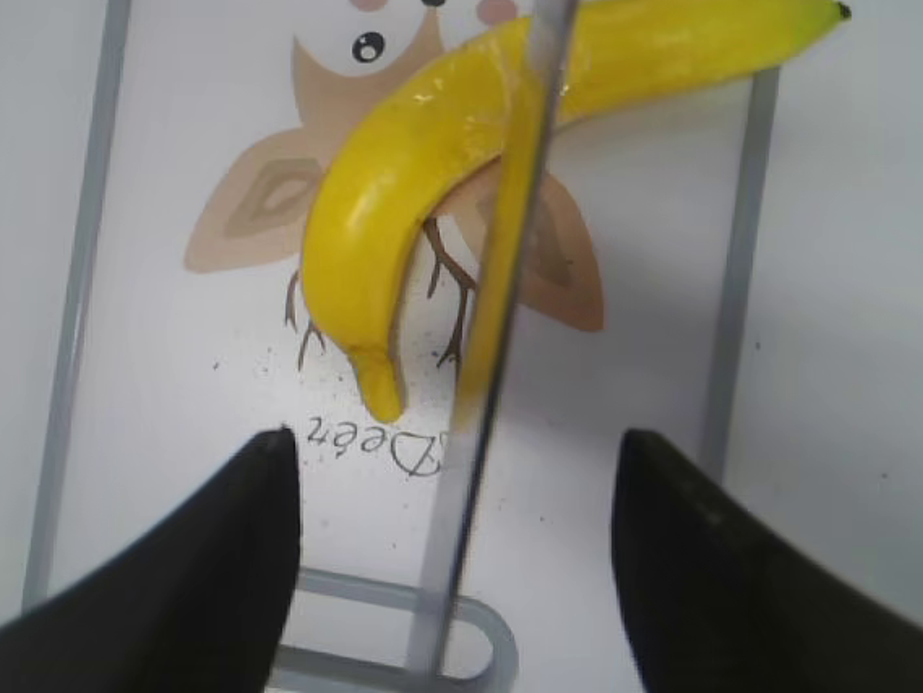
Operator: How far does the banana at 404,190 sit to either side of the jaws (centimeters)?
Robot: Left 1.3 cm
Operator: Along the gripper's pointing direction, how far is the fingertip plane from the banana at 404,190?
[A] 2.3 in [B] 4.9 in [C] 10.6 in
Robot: B
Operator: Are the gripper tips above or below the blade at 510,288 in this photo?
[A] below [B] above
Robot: A
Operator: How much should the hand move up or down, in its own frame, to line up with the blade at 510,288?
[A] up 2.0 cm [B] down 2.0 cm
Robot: B
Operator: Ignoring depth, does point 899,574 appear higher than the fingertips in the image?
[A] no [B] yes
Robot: A
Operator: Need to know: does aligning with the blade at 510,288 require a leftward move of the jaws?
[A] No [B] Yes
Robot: A
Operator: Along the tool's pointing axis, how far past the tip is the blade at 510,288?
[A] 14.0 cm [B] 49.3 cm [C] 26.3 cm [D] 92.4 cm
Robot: A
